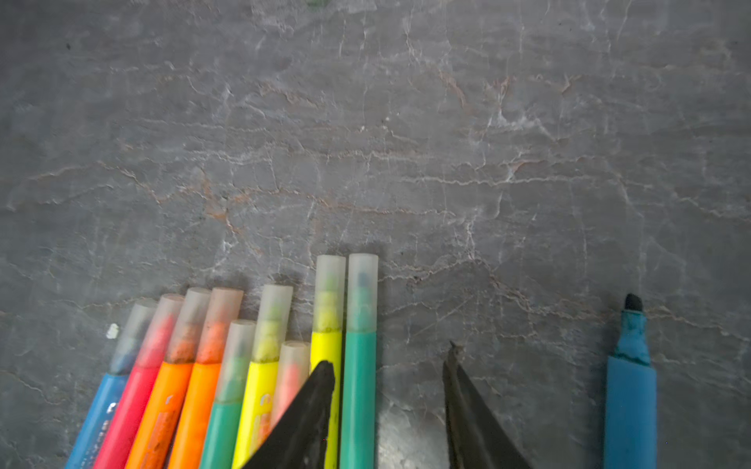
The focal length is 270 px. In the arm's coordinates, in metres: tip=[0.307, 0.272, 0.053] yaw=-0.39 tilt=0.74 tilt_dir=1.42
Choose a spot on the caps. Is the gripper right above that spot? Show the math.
Caps: pixel (276, 309)
Going straight down, the gripper lands at: (399, 353)
Error right in the image ≈ -0.062 m
Error up in the image ≈ 0.020 m
Image right, in the arm's axes = (cos(yaw), sin(yaw)) = (cos(-0.39), sin(-0.39)) = (0.925, -0.380)
Image up, in the arm's axes = (-sin(yaw), cos(yaw)) = (0.380, 0.925)
Move = error right · image right + error up · image up = -0.062 · (0.925, -0.380) + 0.020 · (0.380, 0.925) = (-0.050, 0.042) m
New position = tip + move = (0.307, 0.272) + (-0.050, 0.042) = (0.257, 0.314) m
Length of the move = √((-0.050)² + 0.042²) = 0.065 m
Lined up (within 0.02 m)? 0.065 ≥ 0.02, so no
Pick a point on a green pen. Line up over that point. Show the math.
Green pen: pixel (360, 385)
Going straight down, the gripper lands at: (399, 353)
Error right in the image ≈ -0.016 m
Error up in the image ≈ -0.012 m
Image right, in the arm's axes = (cos(yaw), sin(yaw)) = (cos(-0.39), sin(-0.39)) = (0.925, -0.380)
Image up, in the arm's axes = (-sin(yaw), cos(yaw)) = (0.380, 0.925)
Move = error right · image right + error up · image up = -0.016 · (0.925, -0.380) + (-0.012) · (0.380, 0.925) = (-0.019, -0.005) m
New position = tip + move = (0.307, 0.272) + (-0.019, -0.005) = (0.288, 0.267) m
Length of the move = √((-0.019)² + (-0.005)²) = 0.01965 m
Lined up before the move (within 0.02 m)? 0.01965 < 0.02, so yes
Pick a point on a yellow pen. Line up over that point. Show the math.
Yellow pen: pixel (325, 348)
Going straight down, the gripper lands at: (399, 353)
Error right in the image ≈ -0.034 m
Error up in the image ≈ 0.003 m
Image right, in the arm's axes = (cos(yaw), sin(yaw)) = (cos(-0.39), sin(-0.39)) = (0.925, -0.380)
Image up, in the arm's axes = (-sin(yaw), cos(yaw)) = (0.380, 0.925)
Move = error right · image right + error up · image up = -0.034 · (0.925, -0.380) + 0.003 · (0.380, 0.925) = (-0.030, 0.016) m
New position = tip + move = (0.307, 0.272) + (-0.030, 0.016) = (0.277, 0.288) m
Length of the move = √((-0.030)² + 0.016²) = 0.034 m
Lined up before the move (within 0.02 m)? 0.034 ≥ 0.02, so no
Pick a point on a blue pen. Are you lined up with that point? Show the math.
Blue pen: pixel (630, 405)
Going straight down, the gripper lands at: (399, 353)
Error right in the image ≈ 0.092 m
Error up in the image ≈ -0.013 m
Image right, in the arm's axes = (cos(yaw), sin(yaw)) = (cos(-0.39), sin(-0.39)) = (0.925, -0.380)
Image up, in the arm's axes = (-sin(yaw), cos(yaw)) = (0.380, 0.925)
Move = error right · image right + error up · image up = 0.092 · (0.925, -0.380) + (-0.013) · (0.380, 0.925) = (0.080, -0.047) m
New position = tip + move = (0.307, 0.272) + (0.080, -0.047) = (0.387, 0.225) m
Length of the move = √(0.080² + (-0.047)²) = 0.093 m
Lined up (within 0.02 m)? 0.093 ≥ 0.02, so no
